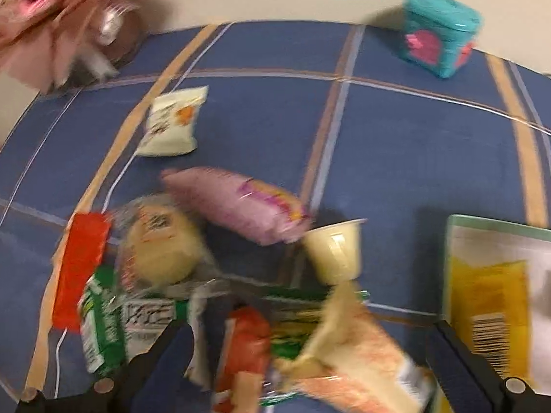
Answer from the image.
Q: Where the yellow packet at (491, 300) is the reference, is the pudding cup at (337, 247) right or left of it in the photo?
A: Left.
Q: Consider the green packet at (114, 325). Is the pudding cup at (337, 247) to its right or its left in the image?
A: Right.
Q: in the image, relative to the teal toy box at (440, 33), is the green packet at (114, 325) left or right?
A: Left.
